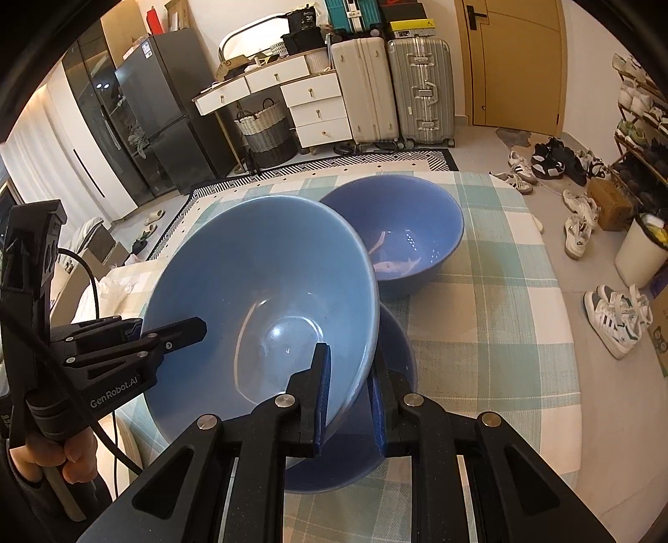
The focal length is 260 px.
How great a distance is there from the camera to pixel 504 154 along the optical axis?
1.333 metres

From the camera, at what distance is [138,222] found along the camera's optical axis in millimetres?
2047

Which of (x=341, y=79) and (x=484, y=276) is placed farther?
(x=341, y=79)

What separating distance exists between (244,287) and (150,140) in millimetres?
2476

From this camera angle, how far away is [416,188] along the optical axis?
30.9cm

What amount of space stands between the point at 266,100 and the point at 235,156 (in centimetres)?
56.0

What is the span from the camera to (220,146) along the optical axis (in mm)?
1769

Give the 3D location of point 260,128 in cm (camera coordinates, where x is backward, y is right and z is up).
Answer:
(-154.0, -61.8, 117.7)

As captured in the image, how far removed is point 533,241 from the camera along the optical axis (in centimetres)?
32.1

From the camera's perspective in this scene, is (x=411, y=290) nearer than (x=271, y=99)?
Yes

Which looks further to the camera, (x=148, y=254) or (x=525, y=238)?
(x=148, y=254)

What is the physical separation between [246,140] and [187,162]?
0.604 metres

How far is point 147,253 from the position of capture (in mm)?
1556

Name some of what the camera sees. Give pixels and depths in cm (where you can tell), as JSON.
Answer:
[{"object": "darker blue bowl", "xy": [401, 234], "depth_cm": 34.0}, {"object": "large light-blue bowl", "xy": [259, 293]}, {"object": "blue dish", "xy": [376, 451]}]

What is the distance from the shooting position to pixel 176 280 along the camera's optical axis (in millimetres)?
159

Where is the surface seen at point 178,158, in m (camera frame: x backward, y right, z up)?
(-1.688, -1.461, 1.138)

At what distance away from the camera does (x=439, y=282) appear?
1.052 ft

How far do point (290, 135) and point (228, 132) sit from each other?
21.87 inches
